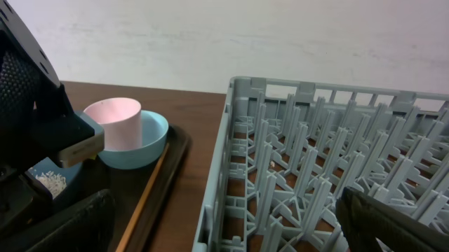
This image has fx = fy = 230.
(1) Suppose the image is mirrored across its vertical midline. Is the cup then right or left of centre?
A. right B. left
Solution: A
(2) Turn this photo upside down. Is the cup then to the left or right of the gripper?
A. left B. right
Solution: B
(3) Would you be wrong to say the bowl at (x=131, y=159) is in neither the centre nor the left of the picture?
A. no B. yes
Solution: B
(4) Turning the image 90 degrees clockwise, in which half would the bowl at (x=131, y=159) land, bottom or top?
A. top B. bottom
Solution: A
